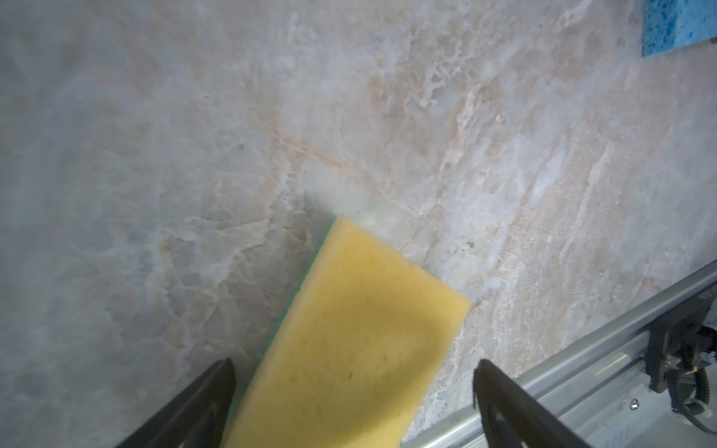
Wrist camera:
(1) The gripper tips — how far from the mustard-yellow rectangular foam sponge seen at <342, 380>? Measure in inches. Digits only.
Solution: 0.3
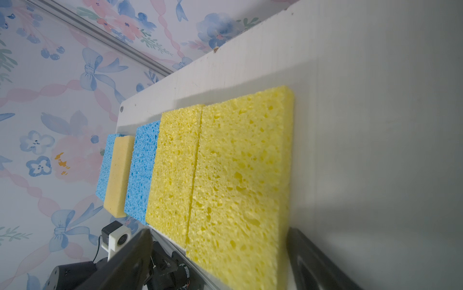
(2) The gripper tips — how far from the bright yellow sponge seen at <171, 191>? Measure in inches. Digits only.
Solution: 3.3
